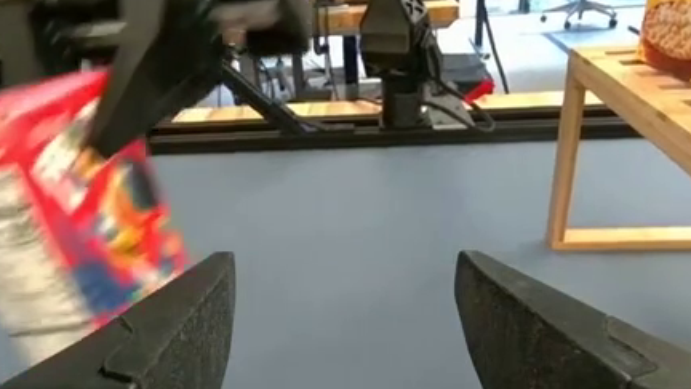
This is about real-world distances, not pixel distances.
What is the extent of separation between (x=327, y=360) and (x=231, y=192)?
28.5 centimetres

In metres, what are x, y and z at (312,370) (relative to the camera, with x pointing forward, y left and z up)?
(0.353, 0.023, -0.120)

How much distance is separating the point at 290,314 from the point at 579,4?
4387 mm

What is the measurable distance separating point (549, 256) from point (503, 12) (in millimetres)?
4365

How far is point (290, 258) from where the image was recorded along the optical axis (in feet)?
1.543

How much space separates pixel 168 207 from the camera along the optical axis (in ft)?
1.863

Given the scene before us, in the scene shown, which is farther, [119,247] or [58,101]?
[119,247]

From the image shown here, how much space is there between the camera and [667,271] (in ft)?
1.400

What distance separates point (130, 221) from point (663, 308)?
37.3cm

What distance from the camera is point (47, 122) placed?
171 mm

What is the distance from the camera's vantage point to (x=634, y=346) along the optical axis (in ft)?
0.223

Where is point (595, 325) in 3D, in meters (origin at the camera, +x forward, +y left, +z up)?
(0.074, -0.034, -0.018)

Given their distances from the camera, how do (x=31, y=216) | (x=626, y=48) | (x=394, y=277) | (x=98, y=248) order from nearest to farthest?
(x=31, y=216)
(x=98, y=248)
(x=626, y=48)
(x=394, y=277)

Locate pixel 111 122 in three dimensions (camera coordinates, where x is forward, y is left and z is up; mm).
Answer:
(199, 93, 29)

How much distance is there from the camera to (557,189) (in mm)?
439

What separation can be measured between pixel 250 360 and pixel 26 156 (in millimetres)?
242

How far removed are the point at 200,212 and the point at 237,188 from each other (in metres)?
0.061

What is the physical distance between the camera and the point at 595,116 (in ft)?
2.205

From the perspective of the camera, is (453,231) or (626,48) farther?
(453,231)

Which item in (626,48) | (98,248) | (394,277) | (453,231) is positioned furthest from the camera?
(453,231)

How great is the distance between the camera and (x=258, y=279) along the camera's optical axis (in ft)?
1.455

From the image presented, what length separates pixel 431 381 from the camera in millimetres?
341
